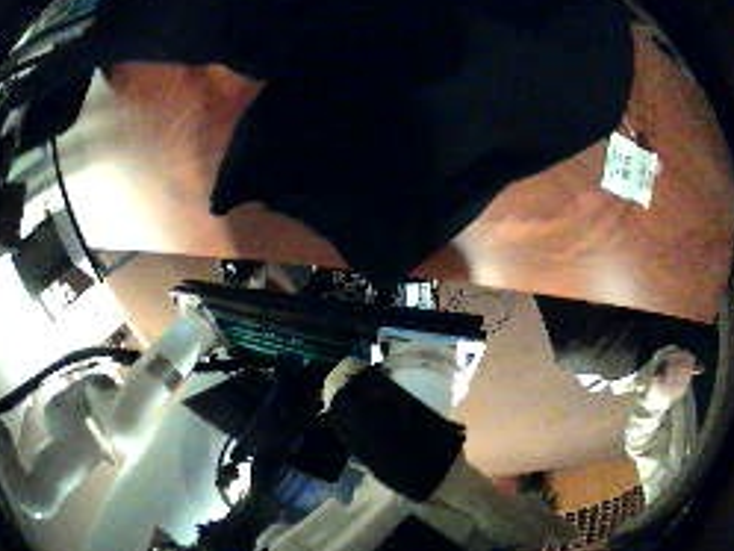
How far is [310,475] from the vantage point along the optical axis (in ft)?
0.782

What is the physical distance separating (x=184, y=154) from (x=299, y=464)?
41.7 centimetres

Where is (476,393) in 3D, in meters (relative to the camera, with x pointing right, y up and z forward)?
(0.833, -0.866, 1.456)

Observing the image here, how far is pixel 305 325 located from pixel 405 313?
145 millimetres

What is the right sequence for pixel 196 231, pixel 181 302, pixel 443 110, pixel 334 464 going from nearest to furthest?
pixel 443 110, pixel 196 231, pixel 334 464, pixel 181 302

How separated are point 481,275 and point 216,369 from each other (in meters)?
0.550

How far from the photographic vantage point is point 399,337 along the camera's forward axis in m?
0.266

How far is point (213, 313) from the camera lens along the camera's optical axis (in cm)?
36.8

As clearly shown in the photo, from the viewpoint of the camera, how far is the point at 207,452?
0.453 m

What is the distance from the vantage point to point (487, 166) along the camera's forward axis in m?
0.104

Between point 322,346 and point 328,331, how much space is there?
0.040 metres

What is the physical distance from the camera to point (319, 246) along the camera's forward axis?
6.43 inches

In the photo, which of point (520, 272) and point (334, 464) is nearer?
point (520, 272)

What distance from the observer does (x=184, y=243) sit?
20.6 centimetres

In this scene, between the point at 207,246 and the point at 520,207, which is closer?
the point at 520,207

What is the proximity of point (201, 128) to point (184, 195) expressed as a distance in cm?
7.6

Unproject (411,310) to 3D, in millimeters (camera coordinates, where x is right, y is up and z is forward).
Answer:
(58, -46, 288)

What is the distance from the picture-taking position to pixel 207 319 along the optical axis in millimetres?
375

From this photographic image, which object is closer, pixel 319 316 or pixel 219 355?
pixel 319 316

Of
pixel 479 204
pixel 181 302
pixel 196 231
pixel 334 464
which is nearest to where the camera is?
pixel 479 204

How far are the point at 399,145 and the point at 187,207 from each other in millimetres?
208

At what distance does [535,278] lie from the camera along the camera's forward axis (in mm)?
132

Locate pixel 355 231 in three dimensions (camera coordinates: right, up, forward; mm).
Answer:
(-8, 29, 145)
